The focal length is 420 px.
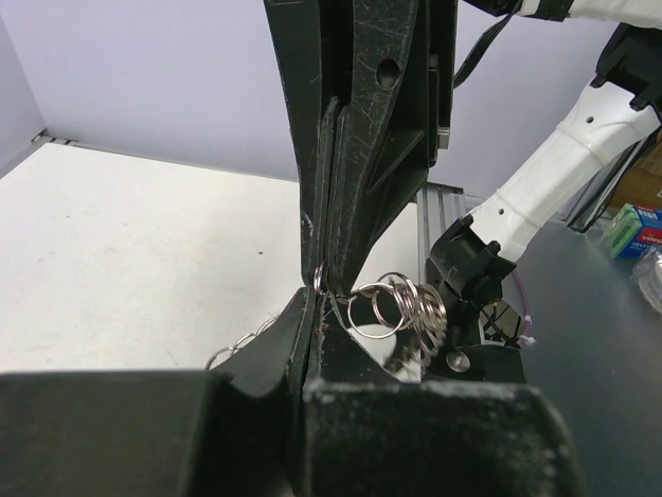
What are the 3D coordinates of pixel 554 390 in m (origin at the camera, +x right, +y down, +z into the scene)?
(0.277, 0.176, 0.511)

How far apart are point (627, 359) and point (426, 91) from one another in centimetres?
57.7

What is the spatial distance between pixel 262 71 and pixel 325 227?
1.999 ft

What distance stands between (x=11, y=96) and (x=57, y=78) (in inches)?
3.26

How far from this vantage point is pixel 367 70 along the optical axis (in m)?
0.14

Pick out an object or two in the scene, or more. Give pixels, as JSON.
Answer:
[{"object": "keyring", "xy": [400, 311]}]

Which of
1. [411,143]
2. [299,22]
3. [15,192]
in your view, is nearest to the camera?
[299,22]

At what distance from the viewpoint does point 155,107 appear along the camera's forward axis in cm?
75.4

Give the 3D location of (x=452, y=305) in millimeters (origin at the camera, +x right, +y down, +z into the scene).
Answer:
(156, 73, 532)

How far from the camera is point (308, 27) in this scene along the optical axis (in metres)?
0.14

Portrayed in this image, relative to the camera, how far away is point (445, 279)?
503 millimetres

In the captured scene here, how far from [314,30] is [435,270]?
521mm

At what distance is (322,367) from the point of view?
81 millimetres

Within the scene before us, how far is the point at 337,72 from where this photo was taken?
158 millimetres

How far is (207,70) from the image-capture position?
2.279 feet

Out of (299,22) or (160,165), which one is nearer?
(299,22)

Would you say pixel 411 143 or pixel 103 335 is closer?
pixel 411 143

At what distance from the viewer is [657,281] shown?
618 millimetres
